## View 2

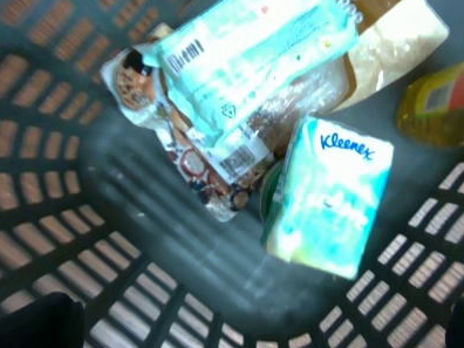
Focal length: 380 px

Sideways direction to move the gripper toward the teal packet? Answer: right
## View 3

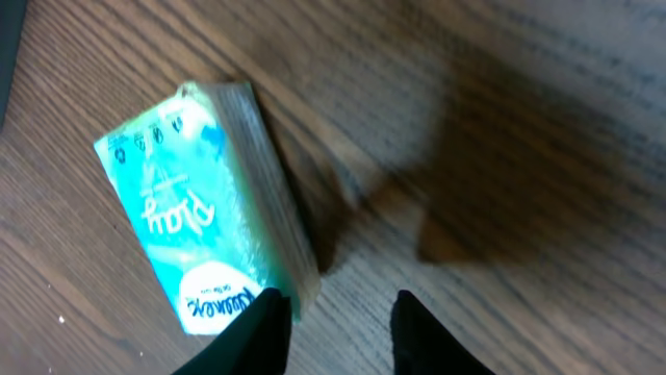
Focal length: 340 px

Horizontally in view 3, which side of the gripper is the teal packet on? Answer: left
